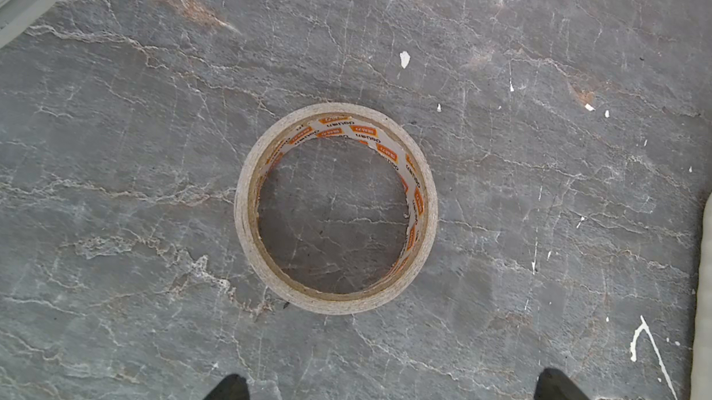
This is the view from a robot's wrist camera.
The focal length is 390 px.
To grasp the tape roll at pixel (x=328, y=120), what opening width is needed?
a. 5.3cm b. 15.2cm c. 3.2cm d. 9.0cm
d
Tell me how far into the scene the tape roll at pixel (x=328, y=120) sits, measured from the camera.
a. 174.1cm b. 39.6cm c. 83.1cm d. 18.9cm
d
